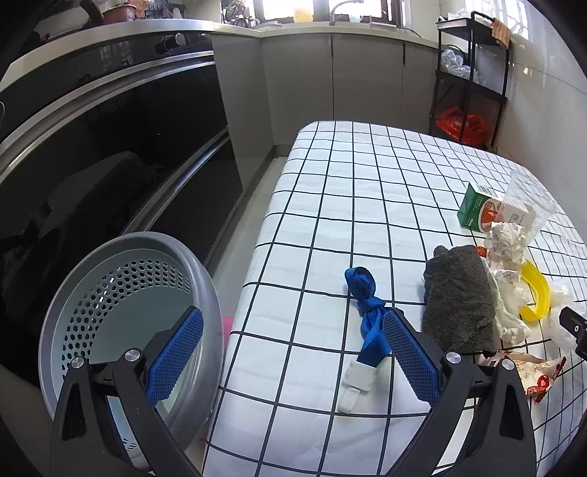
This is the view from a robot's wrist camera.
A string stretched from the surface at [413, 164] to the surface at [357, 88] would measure 87.9 centimetres.
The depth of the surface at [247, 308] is 17.9 centimetres.
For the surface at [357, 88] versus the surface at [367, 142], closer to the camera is the surface at [367, 142].
